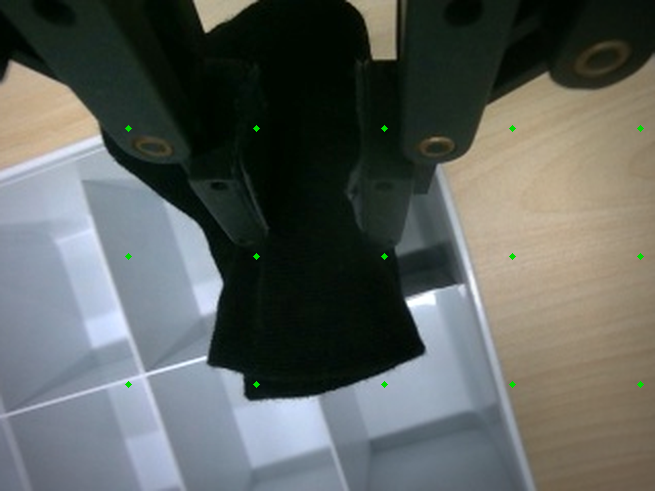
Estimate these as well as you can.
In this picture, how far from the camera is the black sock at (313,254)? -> About 9.3 cm.
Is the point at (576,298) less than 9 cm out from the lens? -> No.
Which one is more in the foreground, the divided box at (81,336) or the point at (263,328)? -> The point at (263,328).
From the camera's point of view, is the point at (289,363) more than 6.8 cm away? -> Yes.
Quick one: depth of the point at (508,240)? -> About 19.5 cm.
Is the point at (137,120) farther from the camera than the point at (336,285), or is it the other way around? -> The point at (336,285).
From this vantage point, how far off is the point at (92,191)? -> About 17.3 cm.
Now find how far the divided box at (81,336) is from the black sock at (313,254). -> About 18.8 cm.
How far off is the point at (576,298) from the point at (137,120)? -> About 19.2 cm.
